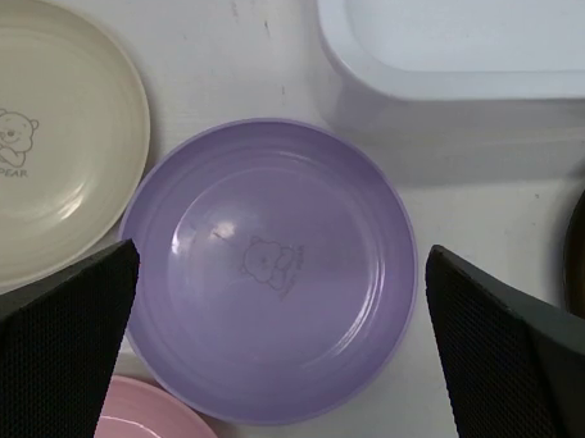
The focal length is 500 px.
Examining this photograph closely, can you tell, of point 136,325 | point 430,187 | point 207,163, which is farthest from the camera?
point 430,187

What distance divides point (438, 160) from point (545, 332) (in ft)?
1.02

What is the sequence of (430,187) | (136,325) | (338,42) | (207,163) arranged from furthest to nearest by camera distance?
(430,187)
(207,163)
(136,325)
(338,42)

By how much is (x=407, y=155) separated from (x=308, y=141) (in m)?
0.08

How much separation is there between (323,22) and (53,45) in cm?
22.2

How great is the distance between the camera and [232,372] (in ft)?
1.11

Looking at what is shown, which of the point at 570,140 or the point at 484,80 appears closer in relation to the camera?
the point at 484,80

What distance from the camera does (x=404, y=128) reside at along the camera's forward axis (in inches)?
14.26

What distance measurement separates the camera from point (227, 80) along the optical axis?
1.211 feet

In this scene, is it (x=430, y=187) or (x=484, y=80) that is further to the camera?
(x=430, y=187)

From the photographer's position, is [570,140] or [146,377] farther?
[570,140]

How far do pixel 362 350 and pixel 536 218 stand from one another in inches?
6.76

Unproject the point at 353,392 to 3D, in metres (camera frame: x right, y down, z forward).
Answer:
(0.040, 0.112, 0.331)

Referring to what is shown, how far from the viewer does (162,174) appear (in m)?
0.33

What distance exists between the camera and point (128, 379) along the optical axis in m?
0.32

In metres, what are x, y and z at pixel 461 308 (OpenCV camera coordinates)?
(0.039, 0.021, 0.117)

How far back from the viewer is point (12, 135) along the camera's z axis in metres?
0.34

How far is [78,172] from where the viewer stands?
0.34 metres

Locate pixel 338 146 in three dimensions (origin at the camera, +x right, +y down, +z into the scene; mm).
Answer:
(32, -52, 354)

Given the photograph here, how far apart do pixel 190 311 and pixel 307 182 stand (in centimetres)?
12.0

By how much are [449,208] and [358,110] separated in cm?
10.6

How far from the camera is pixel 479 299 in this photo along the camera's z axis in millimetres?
105

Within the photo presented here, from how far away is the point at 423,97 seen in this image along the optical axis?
0.23 m
